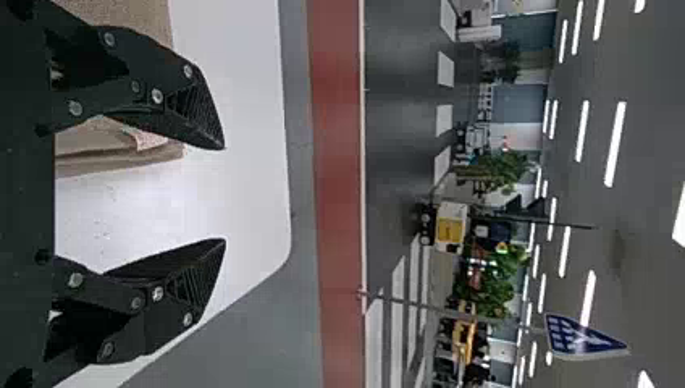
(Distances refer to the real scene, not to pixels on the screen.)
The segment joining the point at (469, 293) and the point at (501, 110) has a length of 26.9 feet.
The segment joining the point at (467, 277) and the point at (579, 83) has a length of 20.2 feet.
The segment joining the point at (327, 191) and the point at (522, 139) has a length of 45.7 feet.
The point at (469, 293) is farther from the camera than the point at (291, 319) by 25.4 feet.
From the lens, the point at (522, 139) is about 46.7 feet away.
